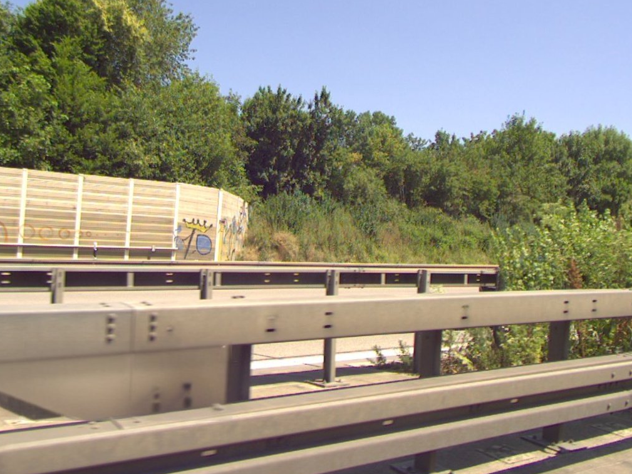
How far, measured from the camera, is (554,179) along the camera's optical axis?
53436 millimetres

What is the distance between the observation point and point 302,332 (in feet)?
9.58

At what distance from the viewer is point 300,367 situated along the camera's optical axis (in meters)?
6.54

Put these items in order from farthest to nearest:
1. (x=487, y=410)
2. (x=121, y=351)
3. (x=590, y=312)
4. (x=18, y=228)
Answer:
(x=18, y=228) → (x=590, y=312) → (x=487, y=410) → (x=121, y=351)

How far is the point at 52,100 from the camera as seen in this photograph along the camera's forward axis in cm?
2402

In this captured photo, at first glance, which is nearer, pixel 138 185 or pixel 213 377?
pixel 213 377

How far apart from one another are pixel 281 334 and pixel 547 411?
1.91 m

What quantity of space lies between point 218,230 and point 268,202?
8.33m

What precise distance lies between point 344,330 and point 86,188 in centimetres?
2090

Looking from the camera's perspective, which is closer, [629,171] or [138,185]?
[138,185]

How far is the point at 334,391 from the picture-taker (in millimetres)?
3157

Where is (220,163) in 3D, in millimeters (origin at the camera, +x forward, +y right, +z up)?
(29642, -4650, 3439)

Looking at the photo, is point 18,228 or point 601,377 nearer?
point 601,377

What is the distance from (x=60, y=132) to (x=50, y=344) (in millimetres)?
24229

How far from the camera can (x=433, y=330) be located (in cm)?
351

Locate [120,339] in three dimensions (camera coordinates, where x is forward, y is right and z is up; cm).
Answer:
(233, -77, -39)

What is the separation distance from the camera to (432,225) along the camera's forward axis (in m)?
39.4

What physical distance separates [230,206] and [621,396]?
2524 cm

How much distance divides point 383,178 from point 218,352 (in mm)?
41544

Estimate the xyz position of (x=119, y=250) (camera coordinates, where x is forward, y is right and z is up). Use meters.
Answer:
(22.75, -7.51, -0.47)

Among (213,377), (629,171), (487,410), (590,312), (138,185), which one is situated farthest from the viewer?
(629,171)

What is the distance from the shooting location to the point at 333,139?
3814 cm

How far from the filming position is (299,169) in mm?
37899
